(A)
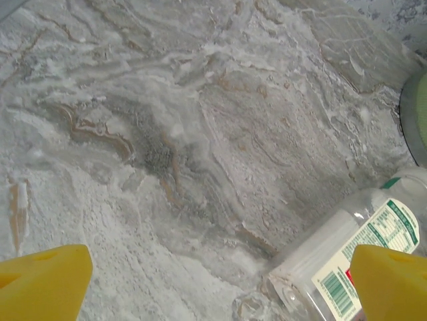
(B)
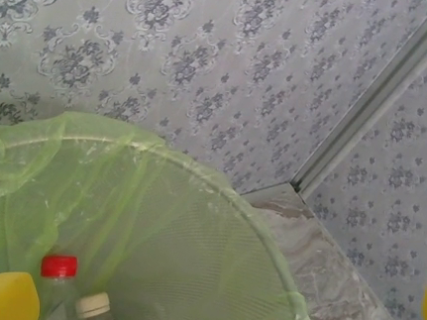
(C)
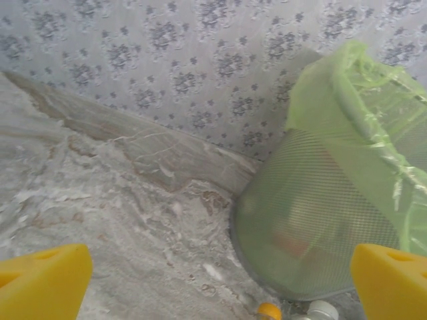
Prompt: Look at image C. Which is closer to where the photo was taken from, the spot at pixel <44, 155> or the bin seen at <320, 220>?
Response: the bin seen at <320, 220>

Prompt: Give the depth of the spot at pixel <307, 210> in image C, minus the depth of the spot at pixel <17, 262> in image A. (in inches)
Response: 8.2 inches

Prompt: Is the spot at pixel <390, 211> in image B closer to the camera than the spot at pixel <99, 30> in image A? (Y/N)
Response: N

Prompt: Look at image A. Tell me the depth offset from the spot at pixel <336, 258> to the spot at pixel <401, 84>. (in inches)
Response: 7.1 inches

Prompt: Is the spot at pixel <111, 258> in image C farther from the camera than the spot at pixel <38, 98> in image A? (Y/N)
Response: Y

